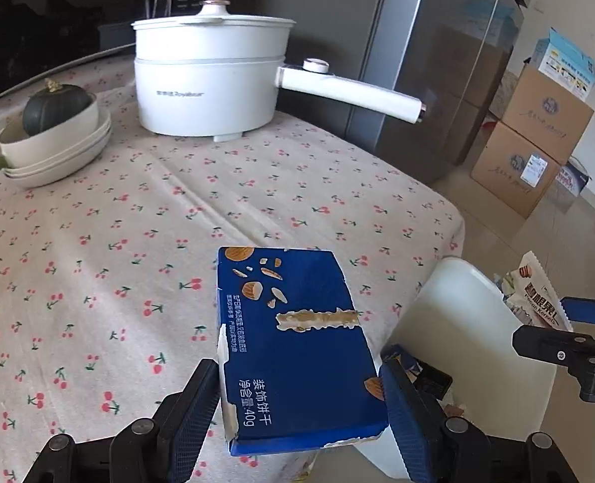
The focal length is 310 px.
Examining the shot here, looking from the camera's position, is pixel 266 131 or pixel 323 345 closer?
pixel 323 345

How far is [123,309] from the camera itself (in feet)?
0.640

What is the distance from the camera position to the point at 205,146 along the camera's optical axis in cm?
38.6

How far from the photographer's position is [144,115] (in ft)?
1.226

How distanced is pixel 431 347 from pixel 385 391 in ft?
1.399

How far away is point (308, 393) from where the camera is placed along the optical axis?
94 millimetres

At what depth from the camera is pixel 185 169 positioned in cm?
33.7

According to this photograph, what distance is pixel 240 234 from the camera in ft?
0.870

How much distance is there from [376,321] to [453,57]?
0.673 metres

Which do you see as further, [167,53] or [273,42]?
[273,42]

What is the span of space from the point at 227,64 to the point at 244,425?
372 mm

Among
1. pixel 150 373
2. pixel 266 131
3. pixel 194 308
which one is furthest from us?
pixel 266 131

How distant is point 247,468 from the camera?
0.437ft

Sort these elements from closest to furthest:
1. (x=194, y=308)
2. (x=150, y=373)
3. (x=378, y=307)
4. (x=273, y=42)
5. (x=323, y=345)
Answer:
(x=323, y=345) → (x=150, y=373) → (x=194, y=308) → (x=378, y=307) → (x=273, y=42)

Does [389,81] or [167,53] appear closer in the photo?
[167,53]

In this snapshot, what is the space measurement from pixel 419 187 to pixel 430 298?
0.162 metres

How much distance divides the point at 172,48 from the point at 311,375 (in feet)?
1.240

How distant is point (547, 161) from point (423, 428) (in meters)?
1.345

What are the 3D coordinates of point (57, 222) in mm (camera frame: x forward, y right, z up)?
(249, -248, 30)

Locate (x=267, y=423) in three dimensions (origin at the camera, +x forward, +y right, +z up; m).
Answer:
(0.084, -0.010, -0.057)

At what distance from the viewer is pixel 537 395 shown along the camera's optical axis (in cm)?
25.6

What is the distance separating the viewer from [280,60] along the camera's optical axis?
38.1cm

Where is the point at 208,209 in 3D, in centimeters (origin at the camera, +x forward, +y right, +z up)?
(28.5, -8.4, 3.2)
